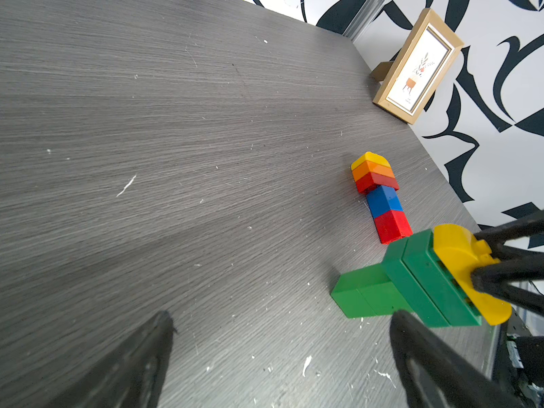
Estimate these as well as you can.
The green lego brick seen at (436, 279), left of the hand or right of it? Use a full sentence. The green lego brick seen at (436, 279) is positioned to the gripper's right.
How far to the side of the end effector does the green block seen at (365, 293) lie? Use a full sentence. To be in line with the green block seen at (365, 293), the fingertips should slide 8.1 cm to the right.
From the tips of the fingers, how far forward along the approach axis is the green block seen at (365, 293)? Use a full sentence. Moving straight along its axis, the tool tip reaches the level of the green block seen at (365, 293) after 8.8 cm.
